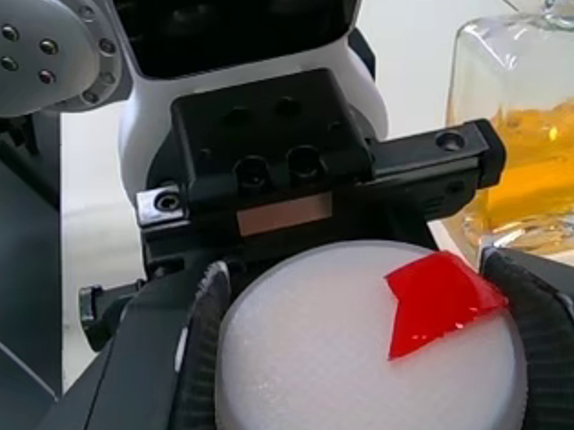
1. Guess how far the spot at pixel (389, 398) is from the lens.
Seen from the camera, the spot at pixel (389, 398) lies at a depth of 8.0 cm.
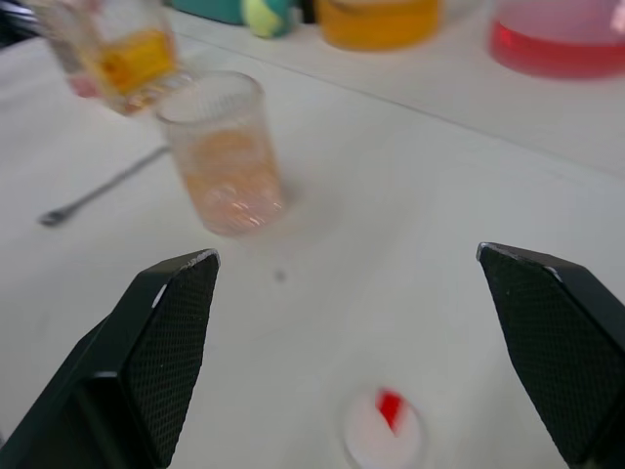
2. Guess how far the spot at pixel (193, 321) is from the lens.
Seen from the camera, the spot at pixel (193, 321) lies at a depth of 8.4 cm.
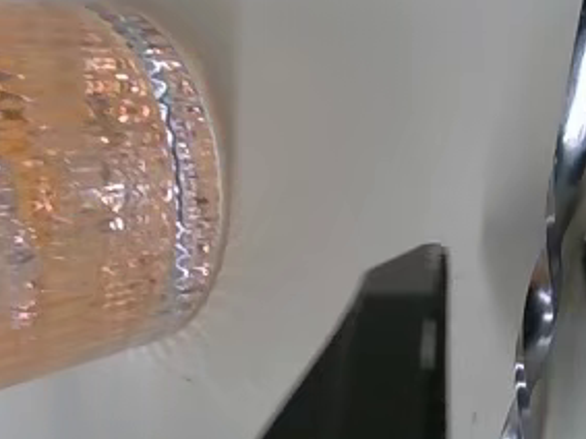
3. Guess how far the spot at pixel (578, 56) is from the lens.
Seen from the camera, the spot at pixel (578, 56) lies at a depth of 9.4 cm.
